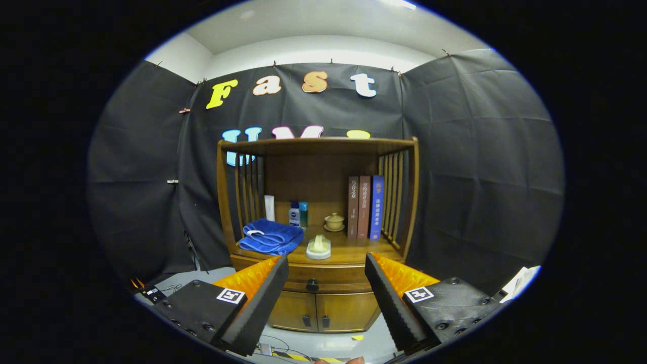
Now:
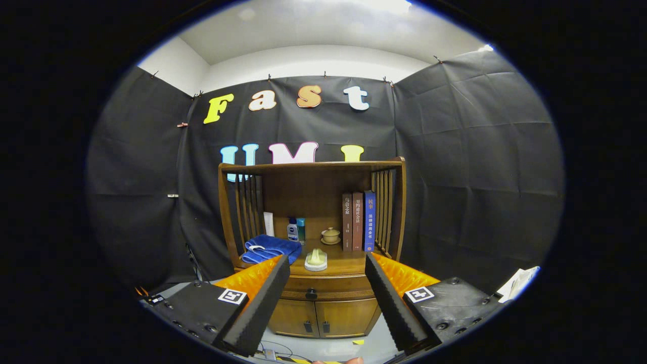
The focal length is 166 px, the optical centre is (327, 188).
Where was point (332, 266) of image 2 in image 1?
[335, 254]
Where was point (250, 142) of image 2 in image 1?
[253, 126]
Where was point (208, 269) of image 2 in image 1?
[206, 257]
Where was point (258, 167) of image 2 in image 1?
[259, 142]
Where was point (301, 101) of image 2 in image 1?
[306, 86]
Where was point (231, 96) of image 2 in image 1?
[235, 81]
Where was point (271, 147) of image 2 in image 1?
[274, 131]
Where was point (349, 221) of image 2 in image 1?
[355, 206]
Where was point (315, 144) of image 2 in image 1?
[320, 128]
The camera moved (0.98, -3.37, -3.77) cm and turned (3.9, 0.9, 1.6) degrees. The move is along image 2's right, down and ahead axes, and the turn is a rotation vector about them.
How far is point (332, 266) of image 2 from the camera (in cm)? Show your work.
Match in image 1: (335, 254)
Lens distortion: too large to triangulate
Estimated depth ~ 50.3 cm
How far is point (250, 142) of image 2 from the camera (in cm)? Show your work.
Match in image 1: (253, 126)
Lens distortion: too large to triangulate
Estimated depth ~ 110.0 cm
